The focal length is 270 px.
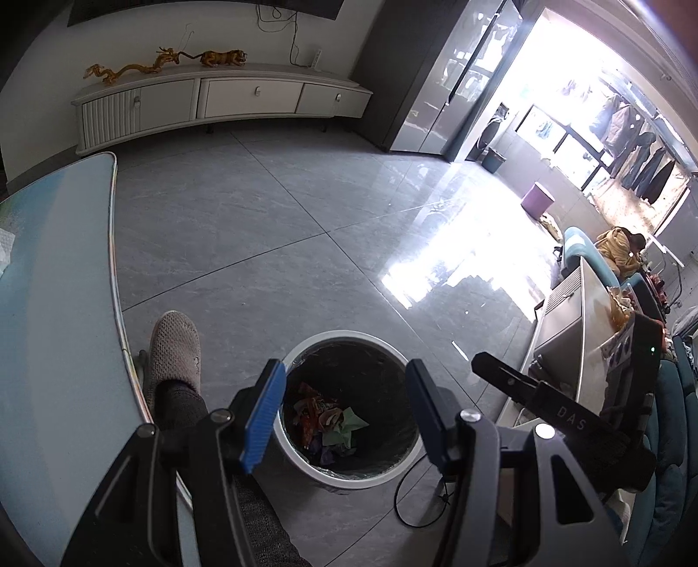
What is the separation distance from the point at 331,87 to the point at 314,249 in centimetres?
119.8

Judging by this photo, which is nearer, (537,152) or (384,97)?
(384,97)

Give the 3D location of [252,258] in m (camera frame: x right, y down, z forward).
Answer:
(-0.288, -0.110, 0.794)

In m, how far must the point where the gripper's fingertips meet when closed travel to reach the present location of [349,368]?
0.369

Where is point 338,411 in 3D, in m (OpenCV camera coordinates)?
(-0.013, 0.230, 0.486)

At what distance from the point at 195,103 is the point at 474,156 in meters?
3.058

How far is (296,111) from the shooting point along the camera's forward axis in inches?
52.57

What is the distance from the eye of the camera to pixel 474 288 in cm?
113.0

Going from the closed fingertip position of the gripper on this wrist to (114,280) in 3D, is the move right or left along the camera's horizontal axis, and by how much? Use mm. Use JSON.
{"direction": "left", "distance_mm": 180}

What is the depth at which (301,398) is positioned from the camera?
1.703 ft

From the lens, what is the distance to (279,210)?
3.174 feet

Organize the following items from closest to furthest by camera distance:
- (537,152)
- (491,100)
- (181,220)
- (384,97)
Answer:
(181,220), (384,97), (491,100), (537,152)

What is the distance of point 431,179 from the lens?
1747 mm

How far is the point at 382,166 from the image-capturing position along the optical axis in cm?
155.5

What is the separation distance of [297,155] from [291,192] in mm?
379

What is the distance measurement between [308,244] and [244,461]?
884 mm

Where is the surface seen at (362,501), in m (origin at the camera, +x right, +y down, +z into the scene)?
(0.040, 0.487, 0.487)

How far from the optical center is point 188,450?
0.204ft

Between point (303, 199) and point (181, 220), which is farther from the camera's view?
point (303, 199)

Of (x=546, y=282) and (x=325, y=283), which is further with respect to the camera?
(x=546, y=282)

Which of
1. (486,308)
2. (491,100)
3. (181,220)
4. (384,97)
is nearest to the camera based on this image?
(181,220)

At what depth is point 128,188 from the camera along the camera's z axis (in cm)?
76.7

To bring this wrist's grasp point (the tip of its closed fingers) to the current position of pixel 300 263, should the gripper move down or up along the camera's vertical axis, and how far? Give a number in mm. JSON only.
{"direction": "up", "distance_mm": 133}

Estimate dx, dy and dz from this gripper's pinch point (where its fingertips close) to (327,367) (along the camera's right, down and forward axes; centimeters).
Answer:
(-3.3, 10.3, 36.0)

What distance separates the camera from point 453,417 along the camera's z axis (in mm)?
77

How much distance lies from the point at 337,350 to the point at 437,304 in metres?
0.639

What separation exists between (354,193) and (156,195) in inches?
34.96
